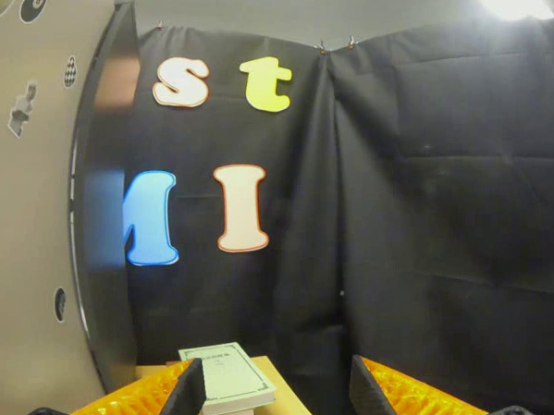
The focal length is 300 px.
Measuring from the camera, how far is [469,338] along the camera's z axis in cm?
58.1

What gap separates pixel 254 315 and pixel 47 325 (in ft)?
2.589

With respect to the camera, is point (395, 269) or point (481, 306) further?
point (395, 269)

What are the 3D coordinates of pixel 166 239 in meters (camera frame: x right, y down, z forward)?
(-0.319, 0.099, 0.801)

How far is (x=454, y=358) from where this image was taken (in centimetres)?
59.2

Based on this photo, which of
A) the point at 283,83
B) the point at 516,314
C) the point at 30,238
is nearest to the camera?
the point at 30,238

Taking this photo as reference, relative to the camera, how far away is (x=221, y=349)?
0.657m

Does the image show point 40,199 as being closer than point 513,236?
Yes

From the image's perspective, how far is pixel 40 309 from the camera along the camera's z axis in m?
0.212

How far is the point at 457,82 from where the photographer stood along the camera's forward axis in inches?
27.53

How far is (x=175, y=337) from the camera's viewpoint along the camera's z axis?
0.794 m

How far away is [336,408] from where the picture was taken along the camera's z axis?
813 millimetres

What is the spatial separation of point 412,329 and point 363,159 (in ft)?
2.014

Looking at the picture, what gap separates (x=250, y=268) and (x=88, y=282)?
644 mm

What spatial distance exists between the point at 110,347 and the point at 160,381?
0.388 meters

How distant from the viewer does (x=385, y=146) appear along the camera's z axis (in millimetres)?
878

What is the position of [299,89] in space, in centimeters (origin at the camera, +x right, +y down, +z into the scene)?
(8.5, -52.6, 106.7)

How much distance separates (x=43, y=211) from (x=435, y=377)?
0.950m

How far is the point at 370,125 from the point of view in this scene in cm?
92.7

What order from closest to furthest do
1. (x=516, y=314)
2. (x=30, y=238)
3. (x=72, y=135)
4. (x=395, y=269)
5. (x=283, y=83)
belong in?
(x=30, y=238), (x=72, y=135), (x=516, y=314), (x=395, y=269), (x=283, y=83)

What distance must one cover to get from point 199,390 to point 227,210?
0.803 m

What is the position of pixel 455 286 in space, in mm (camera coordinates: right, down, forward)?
(472, 223, 649)

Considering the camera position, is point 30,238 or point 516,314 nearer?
point 30,238
